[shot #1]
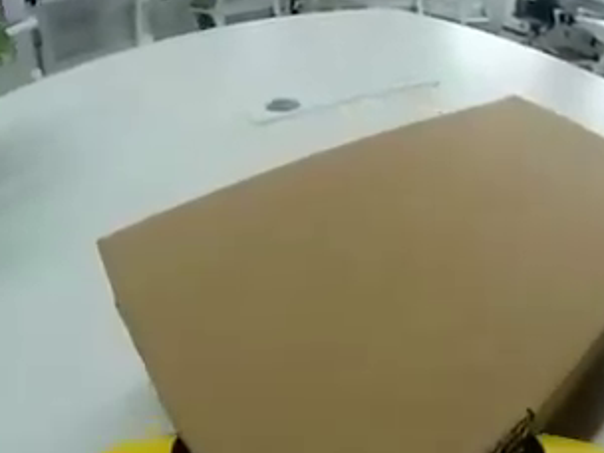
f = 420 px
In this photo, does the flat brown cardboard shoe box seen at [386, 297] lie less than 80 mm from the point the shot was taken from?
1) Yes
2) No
2)
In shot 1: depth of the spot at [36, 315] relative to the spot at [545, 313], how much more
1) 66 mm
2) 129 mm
2)
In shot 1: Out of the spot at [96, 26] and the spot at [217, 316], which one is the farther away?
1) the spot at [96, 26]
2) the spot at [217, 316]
1)
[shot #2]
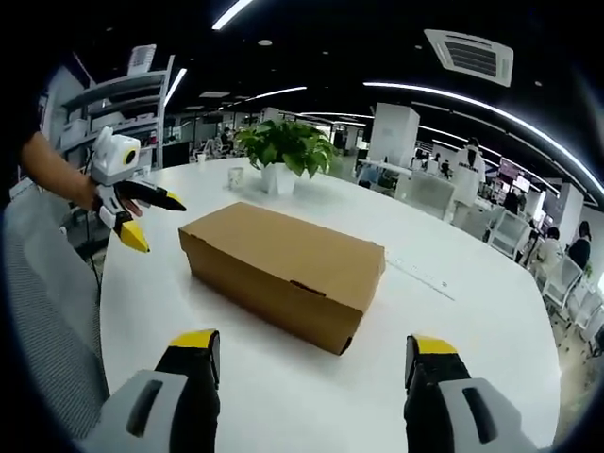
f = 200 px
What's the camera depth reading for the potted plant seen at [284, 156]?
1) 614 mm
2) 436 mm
1)
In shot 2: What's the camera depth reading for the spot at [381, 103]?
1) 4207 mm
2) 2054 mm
1)
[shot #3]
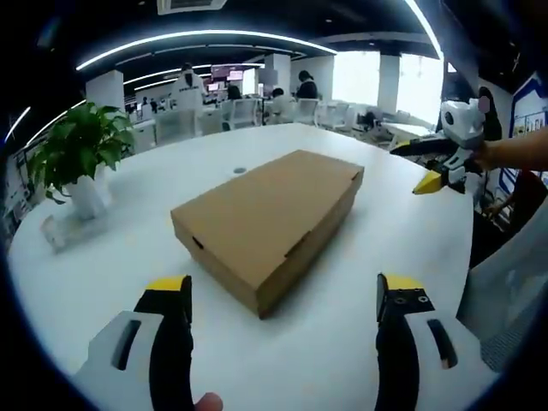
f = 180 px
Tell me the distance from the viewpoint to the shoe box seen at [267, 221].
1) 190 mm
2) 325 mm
1)
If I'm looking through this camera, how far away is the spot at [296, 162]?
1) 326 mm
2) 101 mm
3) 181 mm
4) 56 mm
1)
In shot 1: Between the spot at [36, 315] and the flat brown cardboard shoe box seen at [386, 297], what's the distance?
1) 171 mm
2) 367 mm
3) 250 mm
3)
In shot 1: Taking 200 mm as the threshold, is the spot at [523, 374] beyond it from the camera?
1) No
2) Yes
1)
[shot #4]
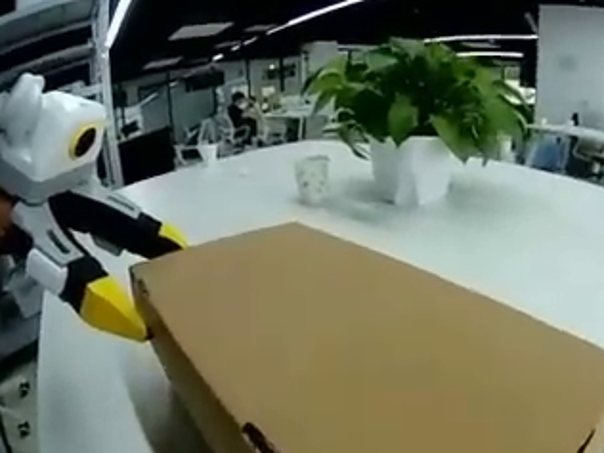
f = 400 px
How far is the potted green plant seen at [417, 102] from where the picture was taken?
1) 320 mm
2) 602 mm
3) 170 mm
2)
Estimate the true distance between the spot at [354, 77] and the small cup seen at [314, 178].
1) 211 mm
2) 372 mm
1)
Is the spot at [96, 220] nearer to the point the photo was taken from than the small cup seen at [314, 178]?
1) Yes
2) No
1)
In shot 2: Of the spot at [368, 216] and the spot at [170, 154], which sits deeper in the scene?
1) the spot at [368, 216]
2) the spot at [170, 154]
2)
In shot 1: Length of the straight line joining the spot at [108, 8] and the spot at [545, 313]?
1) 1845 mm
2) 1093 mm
1)
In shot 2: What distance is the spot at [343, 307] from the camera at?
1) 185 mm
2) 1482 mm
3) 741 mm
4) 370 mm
1)
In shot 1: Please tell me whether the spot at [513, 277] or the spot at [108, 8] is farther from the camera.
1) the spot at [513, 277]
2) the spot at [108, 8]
2)
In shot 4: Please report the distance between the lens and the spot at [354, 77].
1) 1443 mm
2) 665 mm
2)
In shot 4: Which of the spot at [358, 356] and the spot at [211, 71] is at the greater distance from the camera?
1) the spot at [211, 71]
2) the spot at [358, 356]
1)
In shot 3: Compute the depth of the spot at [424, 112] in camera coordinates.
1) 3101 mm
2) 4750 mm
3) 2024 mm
1)
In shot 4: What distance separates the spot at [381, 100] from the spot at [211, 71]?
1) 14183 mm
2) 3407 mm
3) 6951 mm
3)
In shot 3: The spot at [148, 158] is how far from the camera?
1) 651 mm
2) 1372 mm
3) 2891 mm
1)
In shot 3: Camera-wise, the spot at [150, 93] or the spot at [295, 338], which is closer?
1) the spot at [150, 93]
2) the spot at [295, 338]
2)
